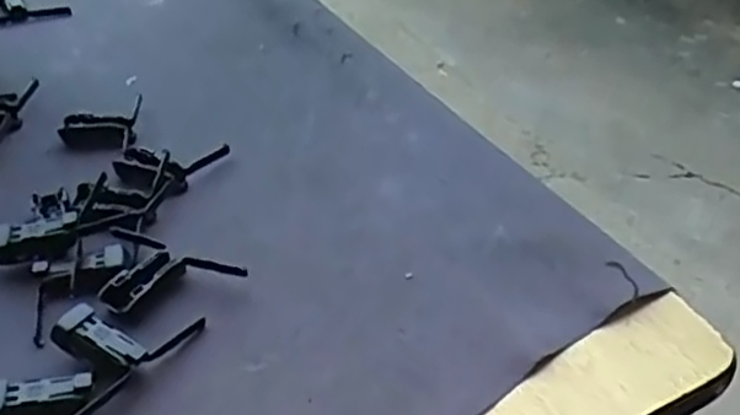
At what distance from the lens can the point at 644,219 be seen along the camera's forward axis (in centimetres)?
122.3

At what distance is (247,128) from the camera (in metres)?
0.53

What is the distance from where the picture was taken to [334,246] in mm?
440

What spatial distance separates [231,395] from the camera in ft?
1.17

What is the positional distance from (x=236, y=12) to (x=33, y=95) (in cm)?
19.7

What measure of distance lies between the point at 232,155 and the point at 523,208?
0.19 m

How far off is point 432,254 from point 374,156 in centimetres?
9.8

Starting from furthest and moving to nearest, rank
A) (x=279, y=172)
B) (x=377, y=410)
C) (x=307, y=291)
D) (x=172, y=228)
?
(x=279, y=172) → (x=172, y=228) → (x=307, y=291) → (x=377, y=410)

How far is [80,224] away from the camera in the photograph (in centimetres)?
42.4

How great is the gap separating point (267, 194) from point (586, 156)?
968 mm

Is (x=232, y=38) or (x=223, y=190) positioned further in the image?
(x=232, y=38)

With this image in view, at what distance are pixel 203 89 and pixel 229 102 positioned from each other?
0.03 metres

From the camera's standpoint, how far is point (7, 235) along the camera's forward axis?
16.12 inches

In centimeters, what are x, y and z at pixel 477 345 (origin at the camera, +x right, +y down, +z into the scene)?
(5.4, 6.9, 38.4)

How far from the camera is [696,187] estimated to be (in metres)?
1.30

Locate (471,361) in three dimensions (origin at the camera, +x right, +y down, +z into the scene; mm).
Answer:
(50, 76, 376)

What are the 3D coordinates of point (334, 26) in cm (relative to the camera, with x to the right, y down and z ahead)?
(-2.9, -15.2, 64.3)

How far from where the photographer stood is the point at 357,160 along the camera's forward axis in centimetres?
49.8

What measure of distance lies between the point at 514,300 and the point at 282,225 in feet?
0.47

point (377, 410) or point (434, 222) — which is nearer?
point (377, 410)

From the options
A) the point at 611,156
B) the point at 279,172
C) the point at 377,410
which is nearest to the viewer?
the point at 377,410

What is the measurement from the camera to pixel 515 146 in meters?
1.40

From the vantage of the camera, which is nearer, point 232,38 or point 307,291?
point 307,291
